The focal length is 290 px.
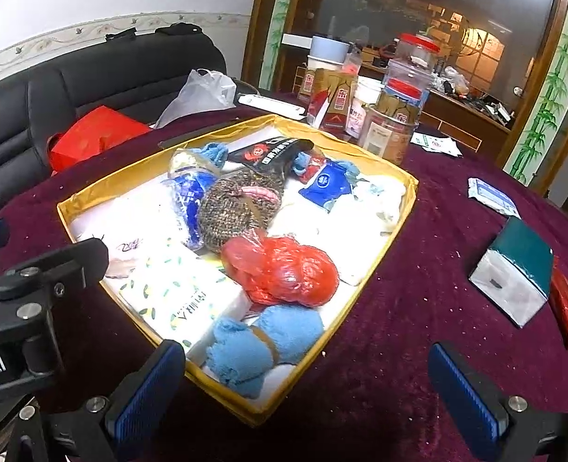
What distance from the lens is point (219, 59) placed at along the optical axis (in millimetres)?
1318

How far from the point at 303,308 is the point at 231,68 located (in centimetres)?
184.6

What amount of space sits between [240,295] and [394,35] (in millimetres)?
1565

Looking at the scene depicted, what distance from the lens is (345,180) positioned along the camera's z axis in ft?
0.939

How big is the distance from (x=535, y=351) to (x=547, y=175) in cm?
123.7

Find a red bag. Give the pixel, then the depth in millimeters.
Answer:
(285,272), 154 millimeters

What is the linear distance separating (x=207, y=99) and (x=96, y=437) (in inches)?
40.19

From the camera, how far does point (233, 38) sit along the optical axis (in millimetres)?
1509

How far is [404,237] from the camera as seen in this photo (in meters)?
0.296

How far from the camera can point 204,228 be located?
0.194m

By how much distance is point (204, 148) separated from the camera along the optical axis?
0.916 ft

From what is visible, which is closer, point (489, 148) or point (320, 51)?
point (320, 51)

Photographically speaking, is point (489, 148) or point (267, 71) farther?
point (267, 71)

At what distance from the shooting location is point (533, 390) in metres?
0.159

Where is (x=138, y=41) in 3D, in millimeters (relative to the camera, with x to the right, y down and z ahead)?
(-666, -862, 958)

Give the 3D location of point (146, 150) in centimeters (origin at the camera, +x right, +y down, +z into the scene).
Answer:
(-18.7, -11.1, 34.9)

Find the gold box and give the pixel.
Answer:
(394, 227)

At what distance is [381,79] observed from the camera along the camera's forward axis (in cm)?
113.9

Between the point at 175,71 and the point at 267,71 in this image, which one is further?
the point at 267,71
